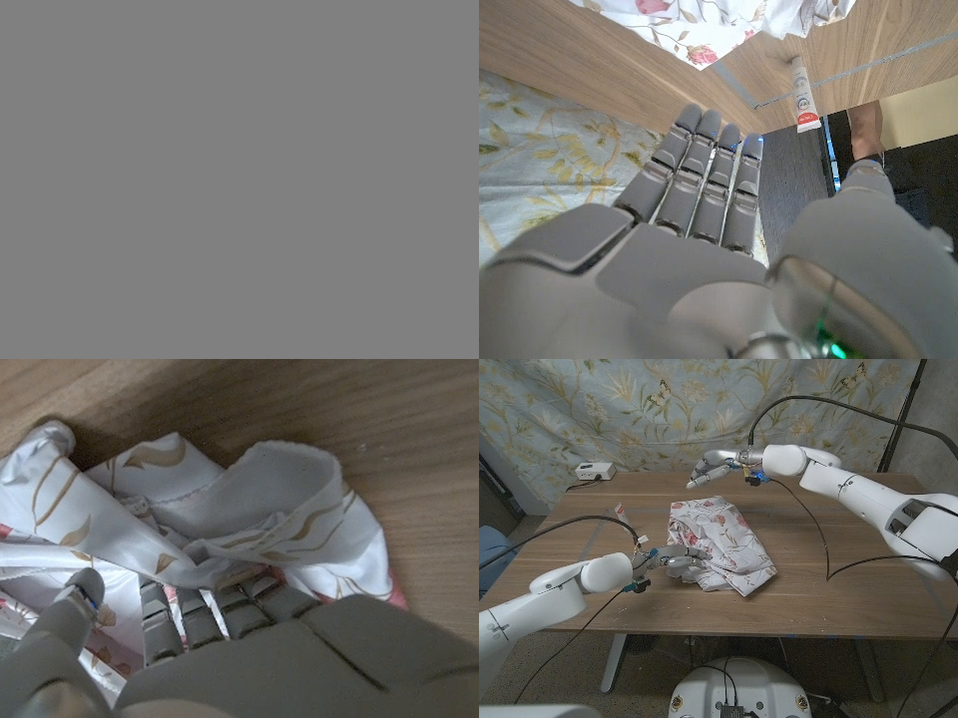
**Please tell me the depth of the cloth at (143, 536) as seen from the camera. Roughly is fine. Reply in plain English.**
111 mm or so.

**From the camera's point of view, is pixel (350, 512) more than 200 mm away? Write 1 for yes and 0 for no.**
0

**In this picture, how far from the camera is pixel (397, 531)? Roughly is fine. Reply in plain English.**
About 151 mm from the camera.

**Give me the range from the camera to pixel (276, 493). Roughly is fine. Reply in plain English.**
Close to 119 mm.

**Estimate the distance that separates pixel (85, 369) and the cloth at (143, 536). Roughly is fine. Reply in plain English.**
roughly 61 mm

